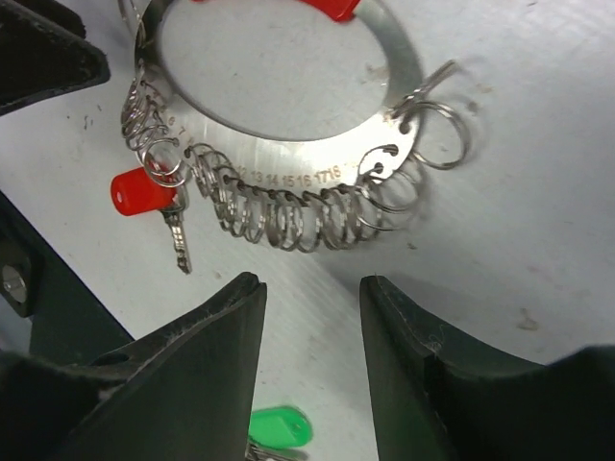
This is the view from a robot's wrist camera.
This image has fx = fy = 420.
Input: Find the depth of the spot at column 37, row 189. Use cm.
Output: 27.7 cm.
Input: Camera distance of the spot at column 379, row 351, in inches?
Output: 3.8 in.
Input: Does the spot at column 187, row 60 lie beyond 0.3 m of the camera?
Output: No.
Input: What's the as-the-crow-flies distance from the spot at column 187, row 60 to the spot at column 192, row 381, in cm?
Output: 15.3 cm.
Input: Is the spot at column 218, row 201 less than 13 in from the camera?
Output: Yes.
